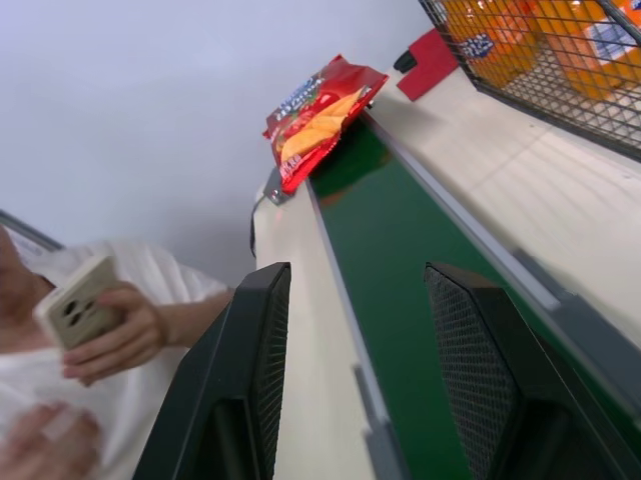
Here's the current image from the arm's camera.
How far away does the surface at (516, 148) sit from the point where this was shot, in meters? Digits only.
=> 0.329
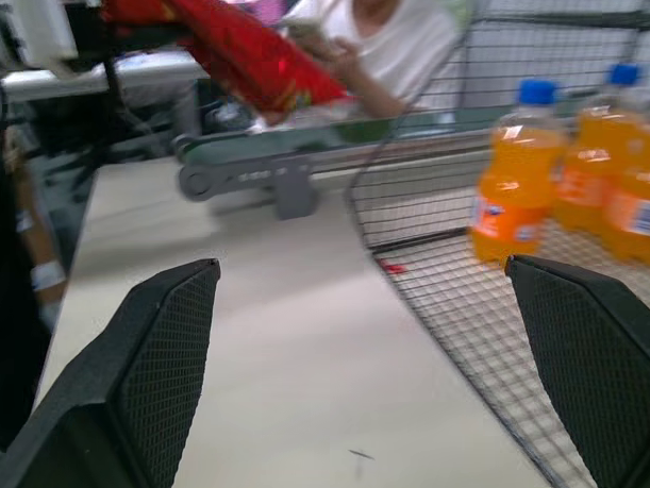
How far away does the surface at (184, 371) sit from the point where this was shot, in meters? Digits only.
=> 0.077
